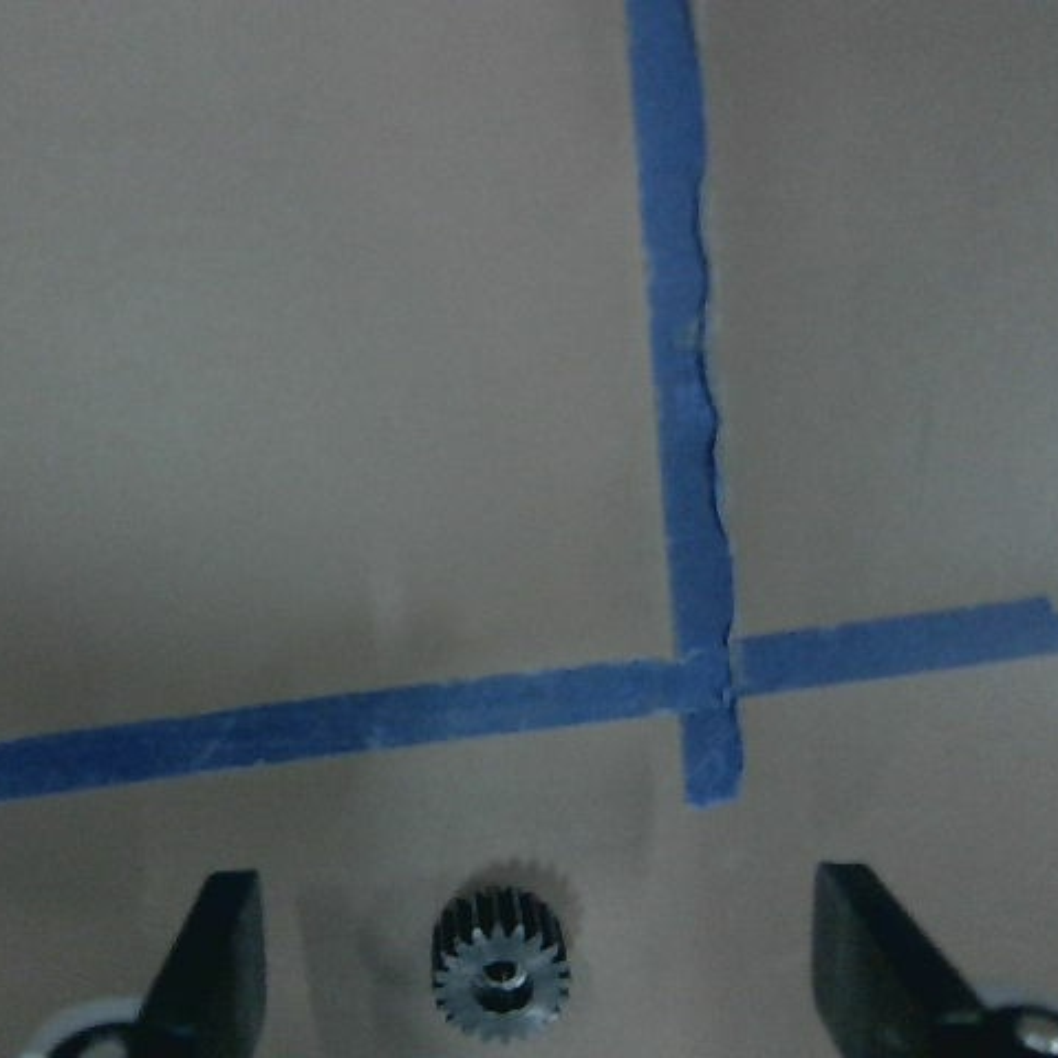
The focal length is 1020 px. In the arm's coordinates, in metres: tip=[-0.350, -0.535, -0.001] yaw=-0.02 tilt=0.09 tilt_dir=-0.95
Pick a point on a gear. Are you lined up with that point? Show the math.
Gear: at (499, 942)
Where the gripper would land: (527, 877)
Error right in the picture ≈ -0.005 m
Error up in the picture ≈ -0.009 m
Picture right, in the arm's axes = (cos(yaw), sin(yaw)) = (cos(-0.02), sin(-0.02)) = (1.000, -0.020)
Picture up, in the arm's axes = (-sin(yaw), cos(yaw)) = (0.020, 1.000)
Move = error right · picture right + error up · picture up = -0.005 · (1.000, -0.020) + (-0.009) · (0.020, 1.000) = (-0.005, -0.009) m
Target = tip + move = (-0.350, -0.535) + (-0.005, -0.009) = (-0.355, -0.544) m
Length of the move = √((-0.005)² + (-0.009)²) = 0.010 m
Lined up (within 0.02 m)? 0.010 < 0.02, so yes
